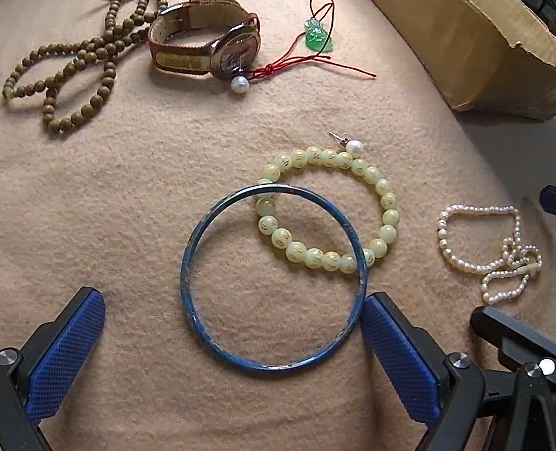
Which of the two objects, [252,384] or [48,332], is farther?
[252,384]

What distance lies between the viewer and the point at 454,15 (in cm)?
12.5

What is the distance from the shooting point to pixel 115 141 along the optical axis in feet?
0.398

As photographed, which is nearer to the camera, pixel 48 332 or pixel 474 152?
pixel 48 332

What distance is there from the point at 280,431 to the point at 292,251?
0.228 feet

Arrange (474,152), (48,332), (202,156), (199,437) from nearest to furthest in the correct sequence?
(48,332) < (199,437) < (202,156) < (474,152)

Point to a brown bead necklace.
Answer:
(67,52)

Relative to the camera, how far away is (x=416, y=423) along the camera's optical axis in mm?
106

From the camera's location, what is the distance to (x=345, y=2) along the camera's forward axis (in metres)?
0.191

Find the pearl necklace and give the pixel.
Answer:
(487, 239)

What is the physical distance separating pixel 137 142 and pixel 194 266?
2.40 inches

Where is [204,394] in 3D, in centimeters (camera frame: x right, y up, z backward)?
(-2.4, -6.1, -9.8)

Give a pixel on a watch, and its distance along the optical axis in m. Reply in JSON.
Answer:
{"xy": [198, 36], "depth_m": 0.152}

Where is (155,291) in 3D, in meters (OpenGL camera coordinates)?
(-0.044, -0.025, -0.106)

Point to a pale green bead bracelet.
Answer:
(386, 200)

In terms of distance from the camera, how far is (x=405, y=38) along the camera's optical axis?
0.180 meters

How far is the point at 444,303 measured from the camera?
0.125 metres

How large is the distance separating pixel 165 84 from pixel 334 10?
138 millimetres

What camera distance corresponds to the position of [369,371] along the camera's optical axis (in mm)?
110

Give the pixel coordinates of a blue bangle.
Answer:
(204,330)

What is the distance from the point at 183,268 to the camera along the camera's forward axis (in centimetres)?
10.8

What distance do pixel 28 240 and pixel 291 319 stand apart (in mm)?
113
